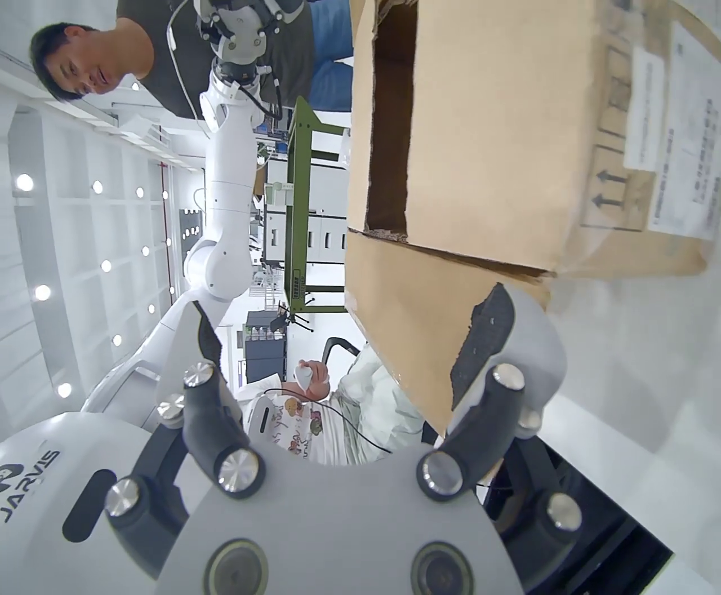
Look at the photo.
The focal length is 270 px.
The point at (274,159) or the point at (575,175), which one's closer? the point at (575,175)
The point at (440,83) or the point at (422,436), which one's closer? the point at (440,83)
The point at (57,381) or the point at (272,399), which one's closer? the point at (272,399)
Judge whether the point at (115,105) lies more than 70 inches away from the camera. yep
